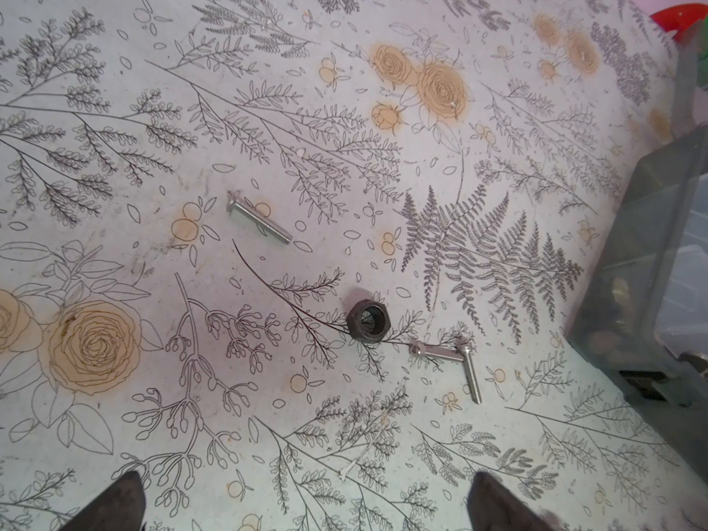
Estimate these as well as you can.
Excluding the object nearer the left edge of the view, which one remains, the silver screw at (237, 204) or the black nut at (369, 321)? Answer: the black nut
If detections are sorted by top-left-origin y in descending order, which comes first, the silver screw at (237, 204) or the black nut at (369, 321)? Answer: the black nut
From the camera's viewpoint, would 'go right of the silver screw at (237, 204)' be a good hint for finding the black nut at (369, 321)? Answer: yes
